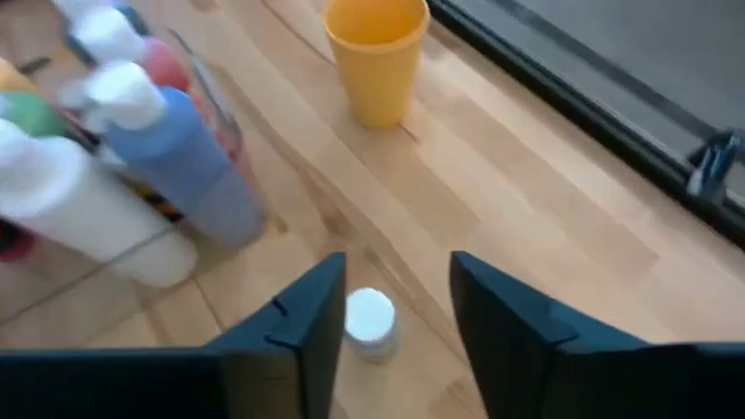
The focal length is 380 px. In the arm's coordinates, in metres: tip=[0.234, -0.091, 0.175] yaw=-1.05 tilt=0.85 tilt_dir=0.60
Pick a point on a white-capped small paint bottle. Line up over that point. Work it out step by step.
White-capped small paint bottle: at (371, 320)
Where the gripper would land: (410, 353)
Error right in the picture ≈ -0.019 m
Error up in the picture ≈ 0.004 m
Picture right, in the arm's axes = (cos(yaw), sin(yaw)) = (cos(-1.05), sin(-1.05)) = (0.498, -0.867)
Picture up, in the arm's axes = (-sin(yaw), cos(yaw)) = (0.867, 0.498)
Move = error right * picture right + error up * picture up = -0.019 * (0.498, -0.867) + 0.004 * (0.867, 0.498) = (-0.006, 0.018) m
Target = tip + move = (0.234, -0.091) + (-0.006, 0.018) = (0.228, -0.073) m
Length of the move = sqrt((-0.006)^2 + 0.018^2) = 0.019 m
Lined up before the move (within 0.02 m)? 0.019 < 0.02, so yes
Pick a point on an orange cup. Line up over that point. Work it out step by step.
Orange cup: at (375, 57)
Where the gripper would land: (410, 353)
Error right in the picture ≈ -0.016 m
Error up in the picture ≈ 0.190 m
Picture right, in the arm's axes = (cos(yaw), sin(yaw)) = (cos(-1.05), sin(-1.05)) = (0.498, -0.867)
Picture up, in the arm's axes = (-sin(yaw), cos(yaw)) = (0.867, 0.498)
Move = error right * picture right + error up * picture up = -0.016 * (0.498, -0.867) + 0.190 * (0.867, 0.498) = (0.157, 0.108) m
Target = tip + move = (0.234, -0.091) + (0.157, 0.108) = (0.391, 0.017) m
Length of the move = sqrt(0.157^2 + 0.108^2) = 0.191 m
Lined up before the move (within 0.02 m)? 0.191 >= 0.02, so no
